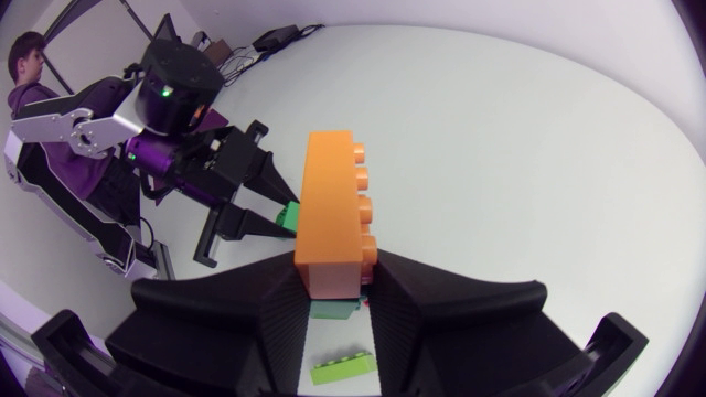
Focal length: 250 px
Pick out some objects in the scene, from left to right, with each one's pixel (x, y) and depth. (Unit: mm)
brown cardboard box: [218, 51]; 1744 mm
lime green toy brick: [287, 218]; 266 mm
lime green toy brick: [361, 363]; 197 mm

